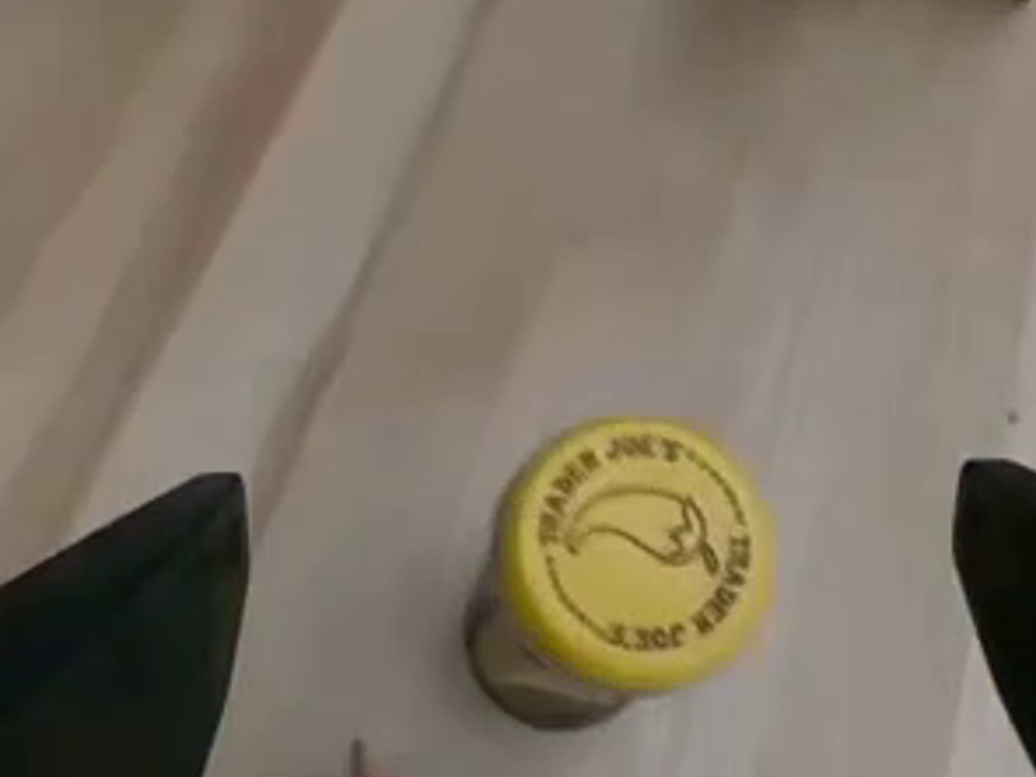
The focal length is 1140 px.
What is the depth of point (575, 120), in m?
0.36
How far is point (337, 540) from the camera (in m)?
0.30
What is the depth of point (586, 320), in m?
0.33
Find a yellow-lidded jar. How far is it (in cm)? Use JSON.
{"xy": [621, 603], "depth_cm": 19.3}
